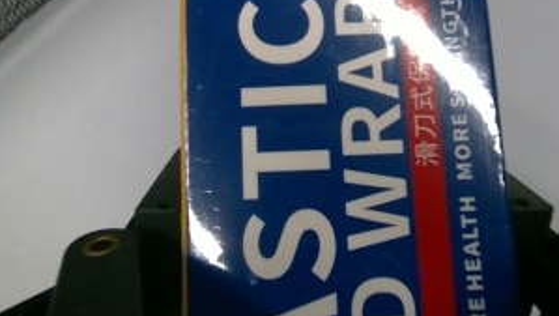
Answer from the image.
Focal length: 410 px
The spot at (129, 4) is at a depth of 240 mm.
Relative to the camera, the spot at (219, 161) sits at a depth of 70 mm.
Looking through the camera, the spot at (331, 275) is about 67 mm away.
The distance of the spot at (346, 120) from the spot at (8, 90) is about 234 mm.
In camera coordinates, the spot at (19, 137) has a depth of 224 mm.
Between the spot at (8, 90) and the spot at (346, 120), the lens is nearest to the spot at (346, 120).
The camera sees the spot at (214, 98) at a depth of 71 mm.
